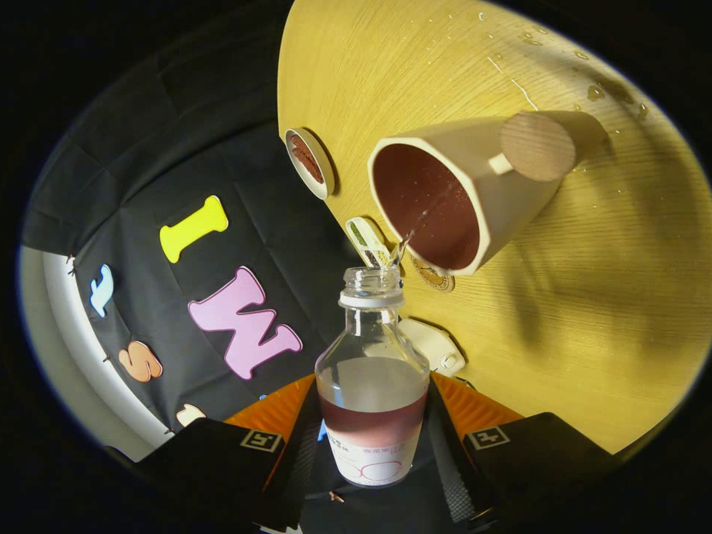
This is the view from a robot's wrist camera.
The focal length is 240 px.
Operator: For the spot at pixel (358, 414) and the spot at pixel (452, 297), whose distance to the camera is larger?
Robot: The spot at pixel (452, 297).
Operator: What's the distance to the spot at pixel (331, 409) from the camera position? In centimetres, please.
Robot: 10.4cm.
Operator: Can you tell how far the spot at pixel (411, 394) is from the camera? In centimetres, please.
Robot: 9.9cm.
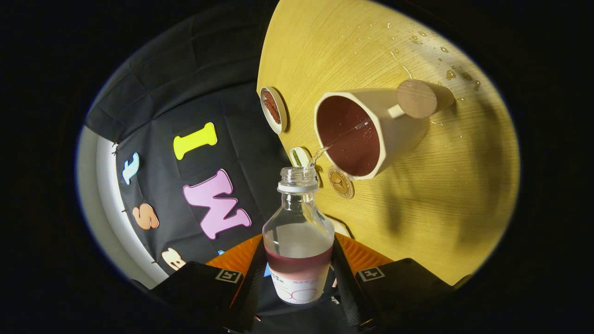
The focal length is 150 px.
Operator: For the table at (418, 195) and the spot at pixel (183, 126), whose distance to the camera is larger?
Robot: The spot at pixel (183, 126).
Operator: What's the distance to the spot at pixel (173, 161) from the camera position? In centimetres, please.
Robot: 64.5cm.
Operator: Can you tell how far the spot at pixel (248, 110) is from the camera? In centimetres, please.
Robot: 79.0cm.
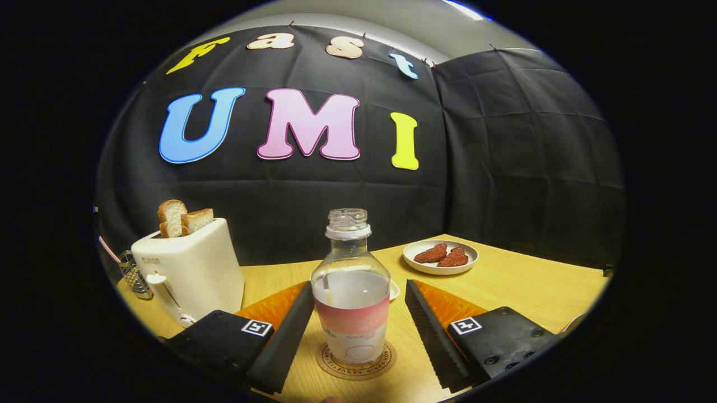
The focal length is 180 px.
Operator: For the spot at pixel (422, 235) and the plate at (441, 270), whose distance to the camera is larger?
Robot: The spot at pixel (422, 235).
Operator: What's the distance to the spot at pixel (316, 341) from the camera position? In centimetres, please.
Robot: 17.1cm.
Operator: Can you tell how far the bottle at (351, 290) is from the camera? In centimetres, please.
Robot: 10.9cm.
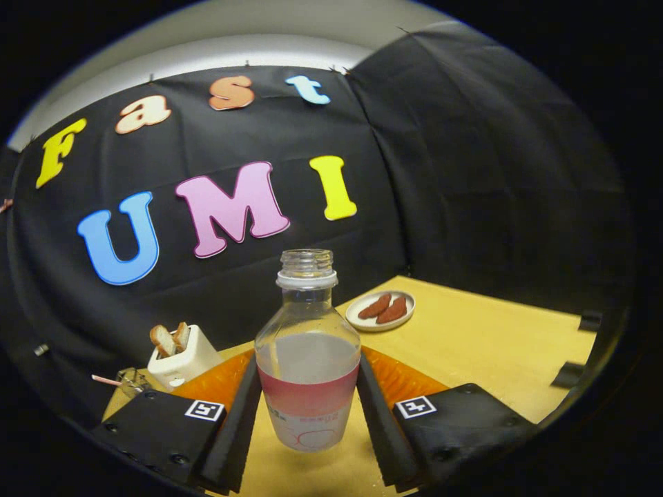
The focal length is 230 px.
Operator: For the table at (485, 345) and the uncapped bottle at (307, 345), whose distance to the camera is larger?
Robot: The table.
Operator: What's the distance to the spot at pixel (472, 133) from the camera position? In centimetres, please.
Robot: 66.9cm.
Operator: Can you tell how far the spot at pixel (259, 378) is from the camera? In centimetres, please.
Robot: 10.9cm.
